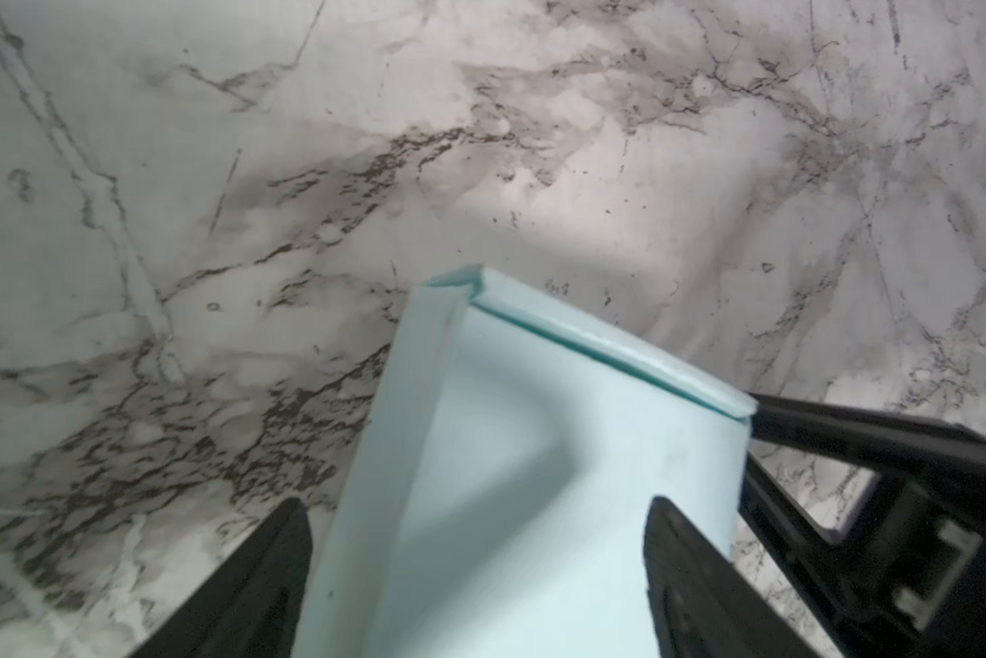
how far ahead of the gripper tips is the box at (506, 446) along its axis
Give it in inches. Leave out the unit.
0.5
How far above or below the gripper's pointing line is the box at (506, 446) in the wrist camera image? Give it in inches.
up by 0.4
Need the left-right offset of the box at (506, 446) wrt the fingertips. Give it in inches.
right by 0.3
